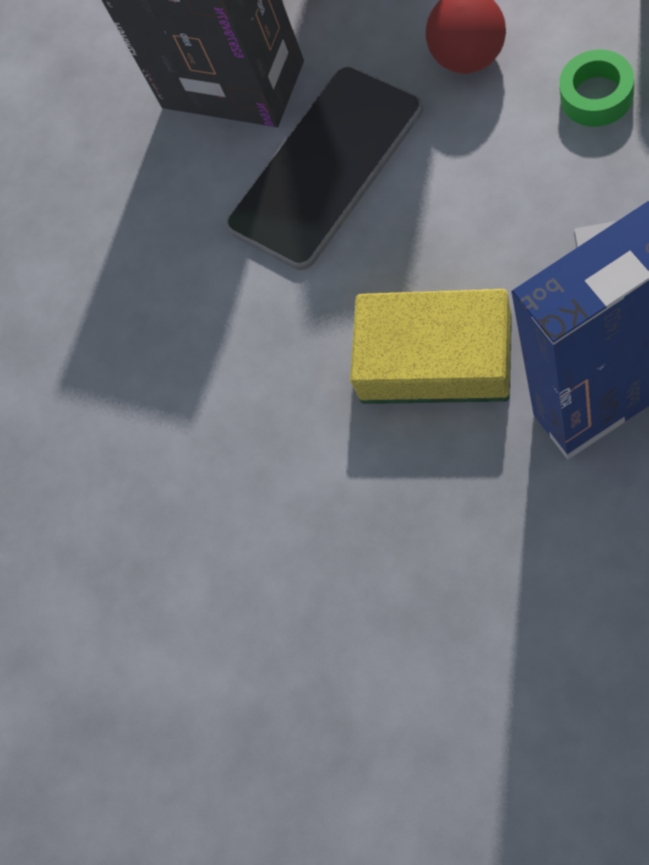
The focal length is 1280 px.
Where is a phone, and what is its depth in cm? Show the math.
Pixel: (324, 167)
Edge pixels: (263, 251), (385, 81)
Size in pixels = √((385 − 263)² + (251 − 81)²) = 209 px
Physical size ≈ 15.7 cm
Distance from the camera = focal length × physical size / size in pixels = 1280 × 15.7 / 209 = 96.2 cm
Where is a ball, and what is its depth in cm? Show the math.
Pixel: (466, 34)
Edge pixels: (426, 36), (504, 36)
Size in pixels = 504 − 426 = 78 px
Physical size ≈ 5.4 cm
Distance from the camera = focal length × physical size / size in pixels = 1280 × 5.4 / 78 = 88.6 cm
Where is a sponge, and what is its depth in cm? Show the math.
Pixel: (432, 347)
Edge pixels: (353, 347), (511, 345)
Size in pixels = √((511 − 353)² + (347 − 345)²) = 158 px
Physical size ≈ 10.1 cm
Distance from the camera = focal length × physical size / size in pixels = 1280 × 10.1 / 158 = 81.8 cm
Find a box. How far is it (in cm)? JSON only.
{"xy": [589, 334], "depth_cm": 66.1}
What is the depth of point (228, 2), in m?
0.821
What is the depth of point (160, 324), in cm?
90.3
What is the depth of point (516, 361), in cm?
83.3
